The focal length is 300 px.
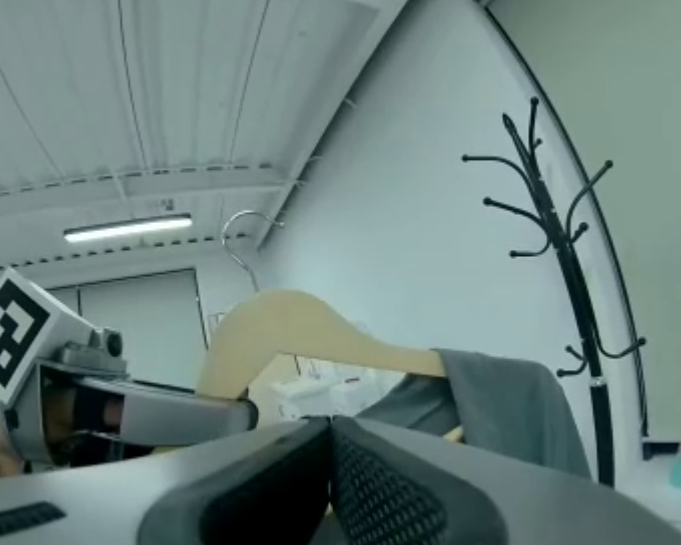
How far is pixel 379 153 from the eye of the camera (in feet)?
5.768

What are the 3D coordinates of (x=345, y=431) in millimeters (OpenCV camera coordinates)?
(2, 55, 98)

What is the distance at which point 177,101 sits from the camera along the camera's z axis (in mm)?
1678

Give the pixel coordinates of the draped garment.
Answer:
[507,399]

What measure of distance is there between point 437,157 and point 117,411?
4.978ft

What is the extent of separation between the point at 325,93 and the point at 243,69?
561 mm

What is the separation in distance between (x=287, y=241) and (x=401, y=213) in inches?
79.25

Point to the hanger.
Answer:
(295, 337)

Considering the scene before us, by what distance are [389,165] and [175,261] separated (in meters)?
3.545

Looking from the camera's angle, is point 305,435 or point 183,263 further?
point 183,263

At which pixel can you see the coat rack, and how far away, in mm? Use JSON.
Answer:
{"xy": [575, 281], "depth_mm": 674}

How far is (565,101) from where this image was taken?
932 millimetres

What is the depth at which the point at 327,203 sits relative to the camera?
245.4cm

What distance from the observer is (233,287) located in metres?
4.198

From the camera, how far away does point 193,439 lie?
5.87 inches

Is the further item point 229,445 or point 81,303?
point 81,303

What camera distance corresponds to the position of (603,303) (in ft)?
2.726

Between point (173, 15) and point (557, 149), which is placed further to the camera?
point (173, 15)

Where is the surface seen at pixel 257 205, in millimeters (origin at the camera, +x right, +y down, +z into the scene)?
(-1009, -817, 3546)

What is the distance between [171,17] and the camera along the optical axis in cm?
110.8
